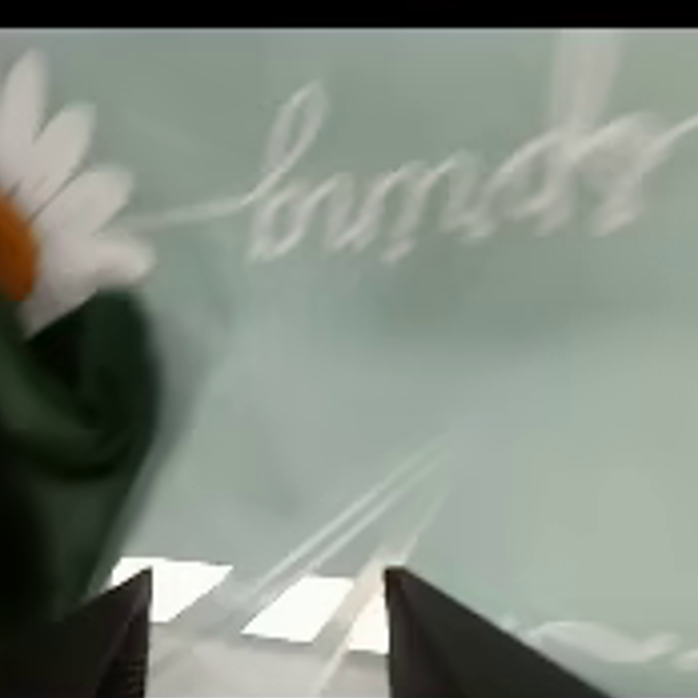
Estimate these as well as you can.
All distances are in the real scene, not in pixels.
range the spot at pixel (387,186) to the spot at pixel (294,294): 4 centimetres.
distance from camera to the spot at pixel (226,170): 23 centimetres.
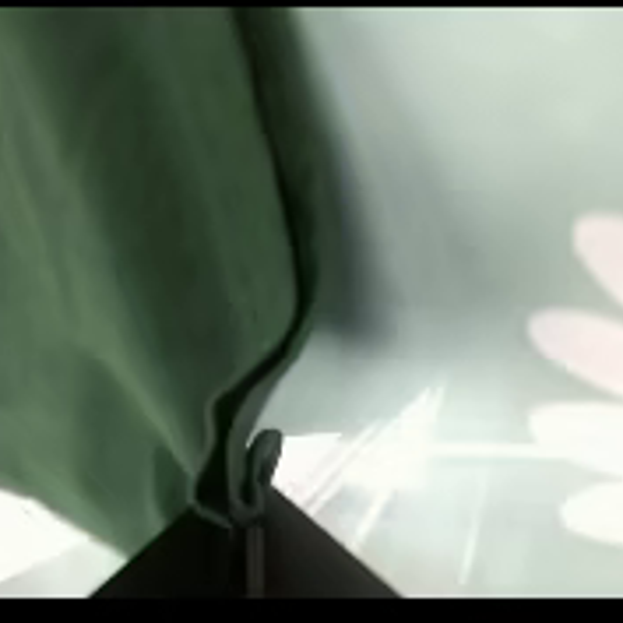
range the spot at pixel (339,480) to the spot at pixel (431,568): 3 centimetres.
distance from camera to the spot at pixel (431,568): 21 centimetres.
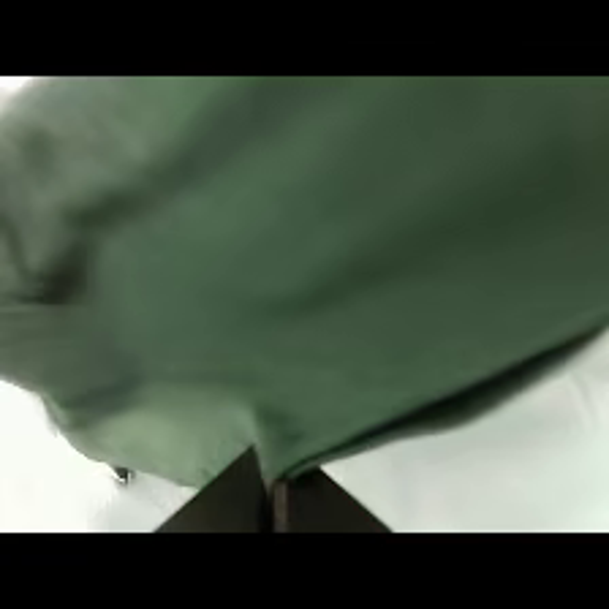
range the spot at pixel (468,482) to the spot at pixel (324,479): 17 centimetres.
distance from camera to the spot at pixel (566,512): 27 centimetres.
